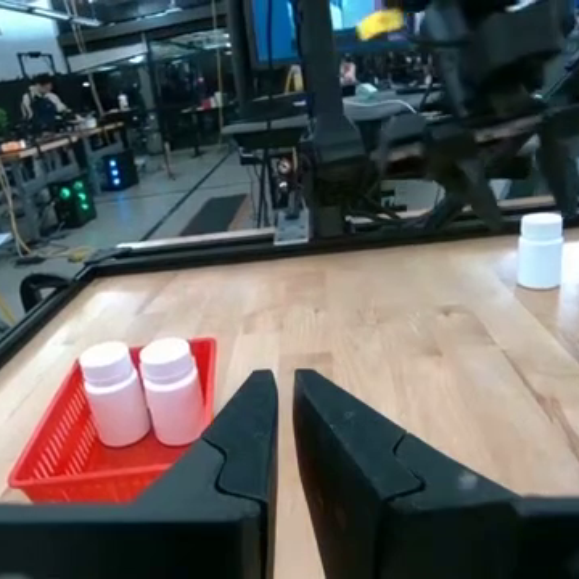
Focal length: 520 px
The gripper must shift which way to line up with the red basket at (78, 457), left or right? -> left
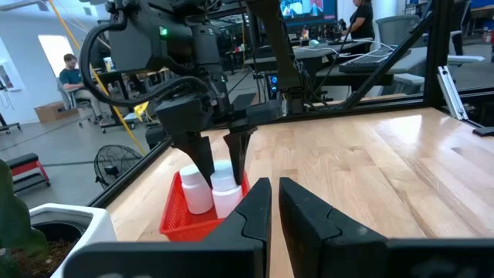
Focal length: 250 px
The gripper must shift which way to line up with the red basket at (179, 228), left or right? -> left
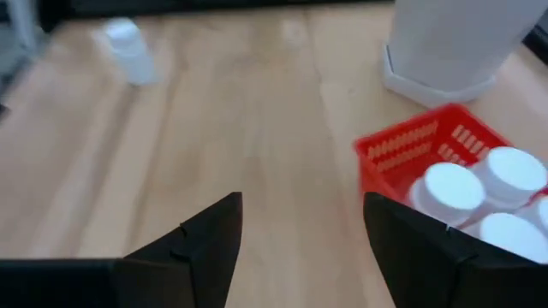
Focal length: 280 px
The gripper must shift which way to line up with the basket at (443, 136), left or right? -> right
